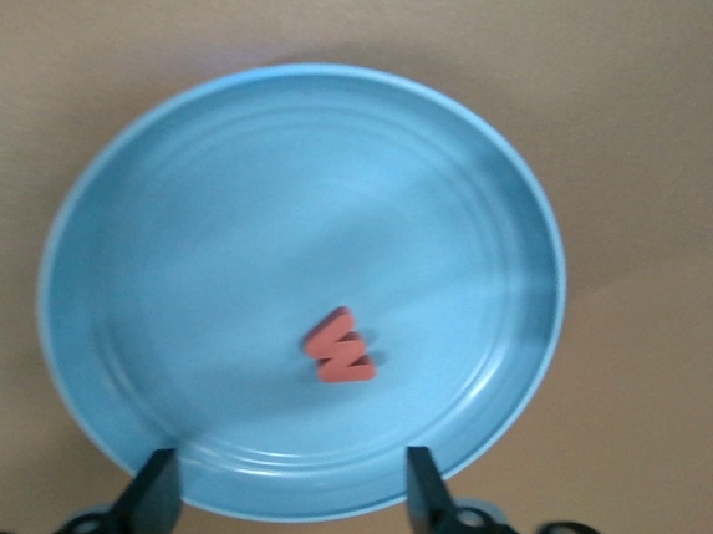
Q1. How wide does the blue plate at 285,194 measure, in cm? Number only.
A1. 19.0

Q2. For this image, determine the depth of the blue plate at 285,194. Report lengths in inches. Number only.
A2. 7.1

